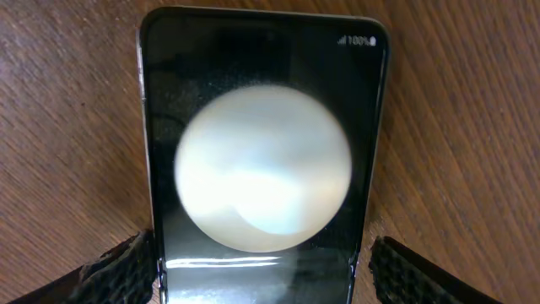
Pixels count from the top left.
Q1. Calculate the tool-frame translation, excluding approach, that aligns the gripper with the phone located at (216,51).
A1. It's 15 millimetres to the left and 63 millimetres up.

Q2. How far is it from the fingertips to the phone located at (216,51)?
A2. Around 67 millimetres, I'd say.

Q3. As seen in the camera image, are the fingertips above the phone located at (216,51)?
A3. No.

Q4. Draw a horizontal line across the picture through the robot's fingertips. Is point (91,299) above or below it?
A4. In the picture, point (91,299) is below the robot's fingertips.

